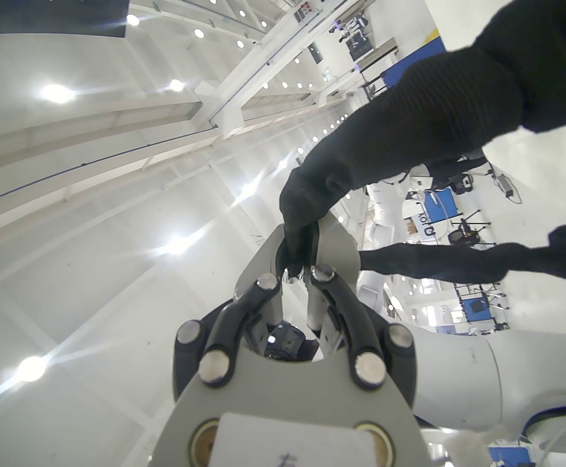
point (x=115, y=3) depth value ... 8 feet
line length point (x=462, y=39) to point (x=115, y=3) ... 14 feet
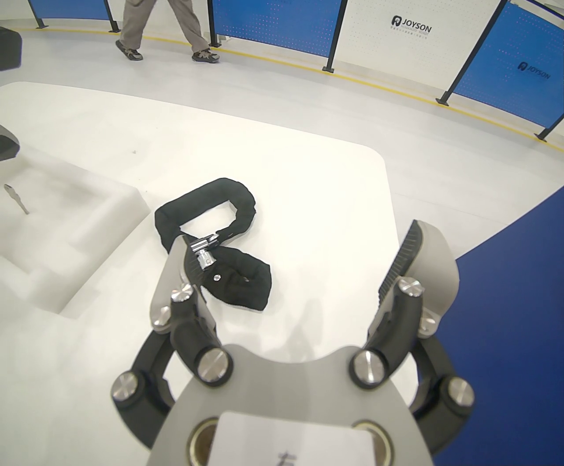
point (x=390, y=112) depth value ... 7 feet
line length point (x=390, y=112) to point (x=369, y=25) ... 3 feet
